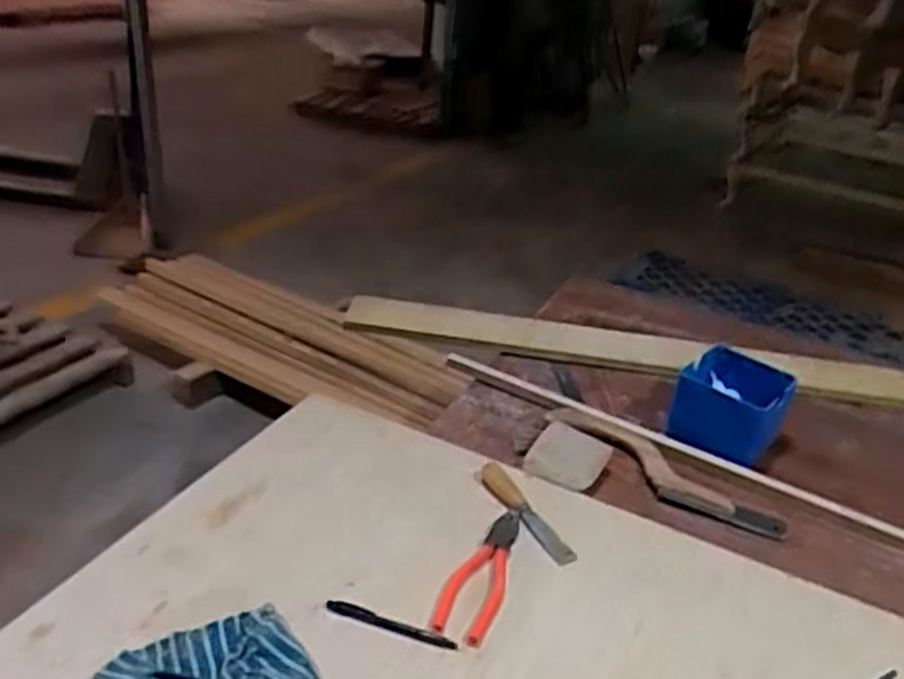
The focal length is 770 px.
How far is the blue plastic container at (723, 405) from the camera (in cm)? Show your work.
Opposite edges: (675, 381), (781, 426)
True size across the view ≈ 16.3 cm
Apparent size = sqrt((781 - 675)^2 + (426 - 381)^2) = 115 px
Depth = focal length * true size / apparent size = 770 * 16.3 / 115 = 109.1 cm
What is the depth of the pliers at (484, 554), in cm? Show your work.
Opposite edges: (503, 513), (442, 634)
True size across the view ≈ 14.4 cm
Apparent size = sqrt((503 - 442)^2 + (634 - 513)^2) = 136 px
Depth = focal length * true size / apparent size = 770 * 14.4 / 136 = 81.5 cm
